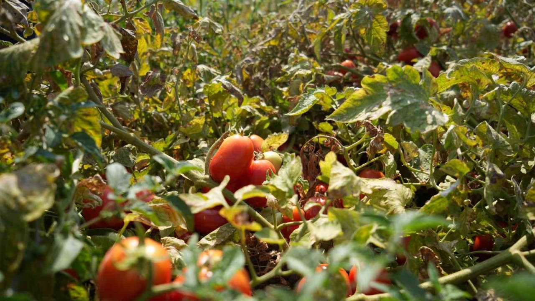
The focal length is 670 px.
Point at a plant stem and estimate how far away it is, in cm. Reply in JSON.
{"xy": [100, 104], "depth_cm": 81.1}
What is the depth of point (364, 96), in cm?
70.8
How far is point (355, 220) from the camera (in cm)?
60.7
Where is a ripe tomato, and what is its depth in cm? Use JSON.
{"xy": [206, 274], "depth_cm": 57.5}
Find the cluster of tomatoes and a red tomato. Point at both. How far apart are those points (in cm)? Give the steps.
Cluster of tomatoes: pixel (153, 253), depth ≈ 54.9 cm
Red tomato: pixel (325, 268), depth ≈ 68.0 cm
Difference across the image ≈ 15.6 cm
Depth difference = 68.0 − 54.9 = 13.1 cm
Distance = √(difference across the image² + depth difference²) = √(15.6² + 13.1²) = 20.4 cm
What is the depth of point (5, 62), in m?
0.633
